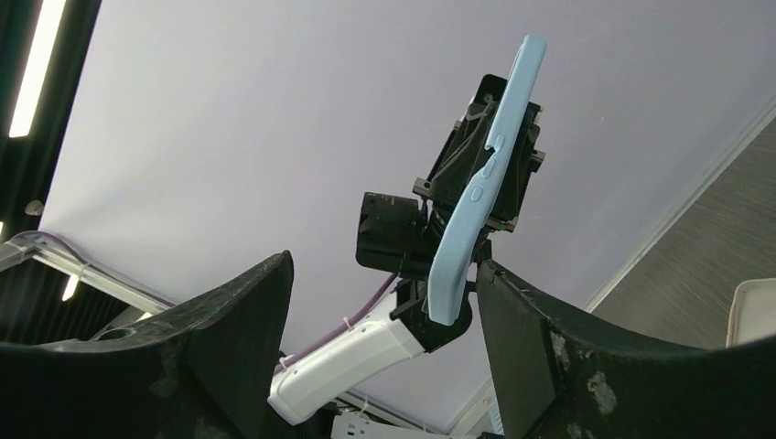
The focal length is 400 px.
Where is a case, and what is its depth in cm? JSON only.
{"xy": [483, 183], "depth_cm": 17.9}
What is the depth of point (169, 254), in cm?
74.8
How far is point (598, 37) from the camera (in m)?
0.597
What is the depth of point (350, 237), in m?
0.723
